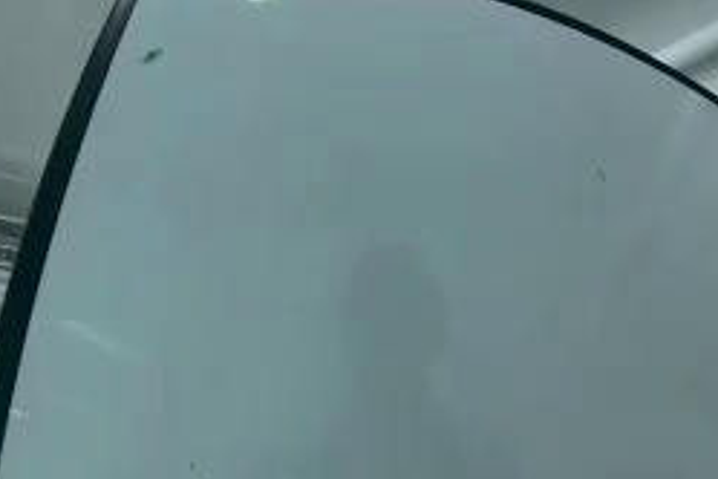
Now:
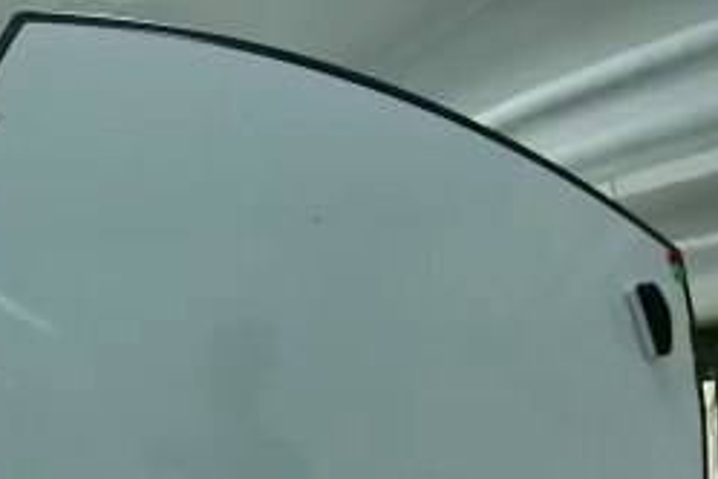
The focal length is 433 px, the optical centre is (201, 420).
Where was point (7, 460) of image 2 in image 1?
out of view
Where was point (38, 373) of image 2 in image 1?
[301, 400]
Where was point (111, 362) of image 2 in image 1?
[411, 375]
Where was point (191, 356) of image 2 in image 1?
[517, 360]
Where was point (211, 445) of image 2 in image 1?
out of view
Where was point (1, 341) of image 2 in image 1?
[229, 352]
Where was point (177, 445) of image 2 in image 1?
out of view
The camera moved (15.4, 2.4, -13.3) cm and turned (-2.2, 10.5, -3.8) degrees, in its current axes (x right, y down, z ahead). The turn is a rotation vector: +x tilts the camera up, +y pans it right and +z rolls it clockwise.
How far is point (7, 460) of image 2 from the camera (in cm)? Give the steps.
In image 1: out of view, so can't triangulate
Estimated depth ~ 35.2 cm
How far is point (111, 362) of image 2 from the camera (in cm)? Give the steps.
In image 1: (411, 375)
Lens distortion: too large to triangulate
Estimated depth ~ 37.6 cm
